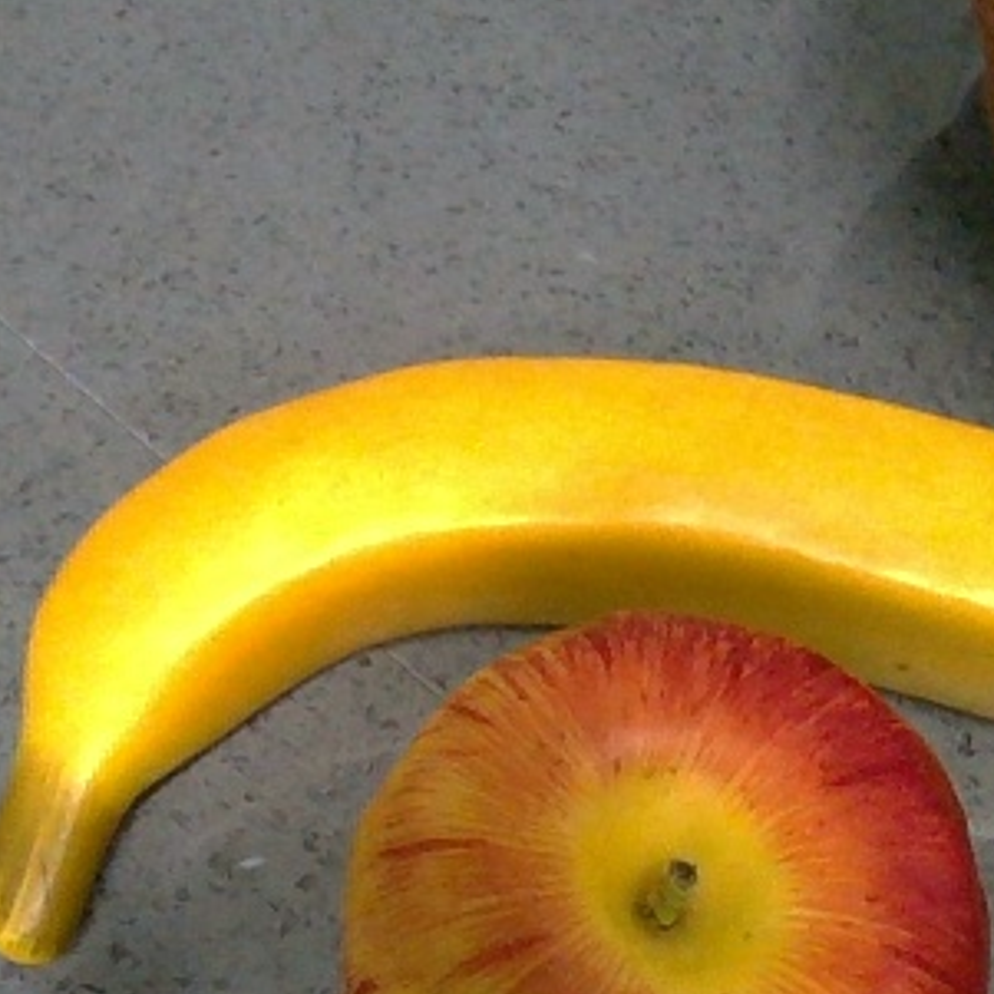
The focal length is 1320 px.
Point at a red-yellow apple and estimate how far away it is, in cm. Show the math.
Location: (668, 906)
Edges: (345, 956), (985, 956)
Span in pixels = 985 - 345 = 640 px
Actual span ~ 6.0 cm
Distance from the camera = focal length * actual span / span in pixels = 1320 * 6.0 / 640 = 12.4 cm
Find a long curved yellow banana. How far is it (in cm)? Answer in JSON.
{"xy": [985, 572], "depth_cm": 17.5}
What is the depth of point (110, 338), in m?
0.264
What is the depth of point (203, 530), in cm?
19.3
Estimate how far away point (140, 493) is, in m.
0.200
